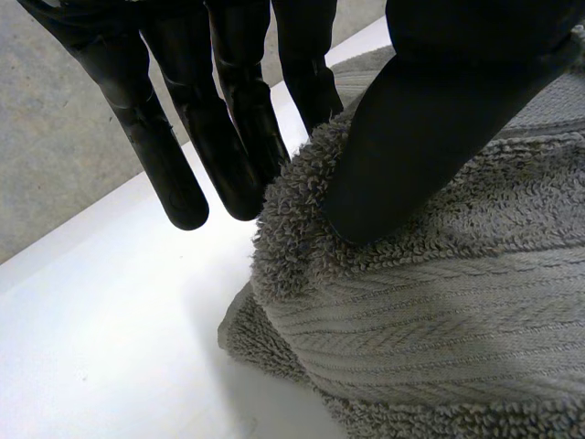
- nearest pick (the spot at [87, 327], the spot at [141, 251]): the spot at [87, 327]
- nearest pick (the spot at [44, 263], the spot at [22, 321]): the spot at [22, 321]
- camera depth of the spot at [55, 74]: 54.3 cm
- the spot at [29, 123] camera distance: 54.6 cm
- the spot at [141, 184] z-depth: 58.1 cm
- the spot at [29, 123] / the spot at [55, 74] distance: 8.5 cm
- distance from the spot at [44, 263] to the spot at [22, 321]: 13.1 cm
